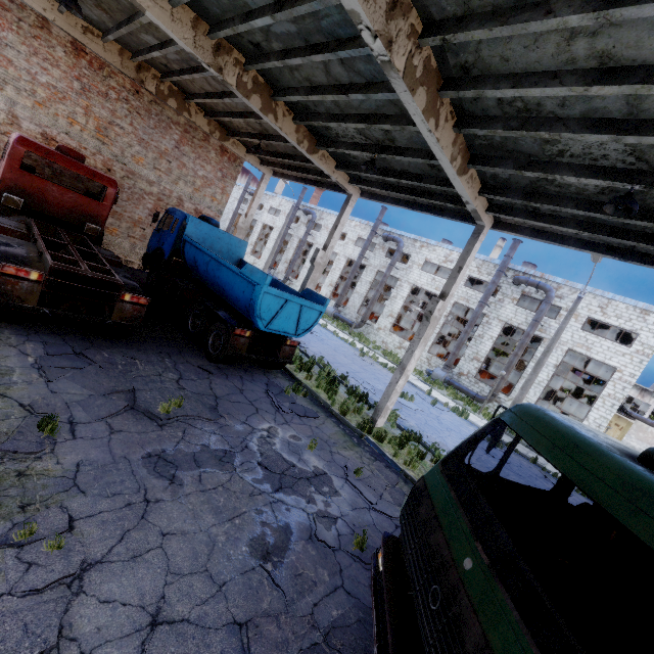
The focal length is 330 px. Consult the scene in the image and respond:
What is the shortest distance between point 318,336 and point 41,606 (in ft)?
64.3

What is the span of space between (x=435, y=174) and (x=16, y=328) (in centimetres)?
1150

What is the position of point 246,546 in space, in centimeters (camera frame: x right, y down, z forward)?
(-115, 314, 469)

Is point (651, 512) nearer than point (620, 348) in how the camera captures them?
Yes

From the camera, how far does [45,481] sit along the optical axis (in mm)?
4223

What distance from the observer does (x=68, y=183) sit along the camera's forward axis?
13789 mm

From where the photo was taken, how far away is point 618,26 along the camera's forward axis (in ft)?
13.9

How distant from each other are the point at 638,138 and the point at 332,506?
26.9ft

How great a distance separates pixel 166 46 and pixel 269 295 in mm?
8784

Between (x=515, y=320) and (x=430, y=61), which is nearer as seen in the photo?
(x=430, y=61)

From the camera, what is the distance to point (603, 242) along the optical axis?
886 centimetres

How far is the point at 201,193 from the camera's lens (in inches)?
688

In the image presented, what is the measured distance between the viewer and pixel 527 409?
3.68 metres

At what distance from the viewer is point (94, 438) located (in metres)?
5.25

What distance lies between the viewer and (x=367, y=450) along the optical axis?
942cm

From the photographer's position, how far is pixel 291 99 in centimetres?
969

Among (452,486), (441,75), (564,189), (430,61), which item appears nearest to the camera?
(452,486)

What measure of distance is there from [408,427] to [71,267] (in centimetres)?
1187

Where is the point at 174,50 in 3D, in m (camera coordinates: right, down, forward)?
(-4.79, -8.67, 10.26)

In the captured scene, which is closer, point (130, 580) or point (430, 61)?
point (130, 580)

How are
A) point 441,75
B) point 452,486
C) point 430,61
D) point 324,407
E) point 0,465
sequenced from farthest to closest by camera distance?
point 324,407 > point 441,75 > point 430,61 > point 0,465 > point 452,486

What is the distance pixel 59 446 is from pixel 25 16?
15379mm

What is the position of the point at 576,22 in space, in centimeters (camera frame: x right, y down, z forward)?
(320, -389, 419)
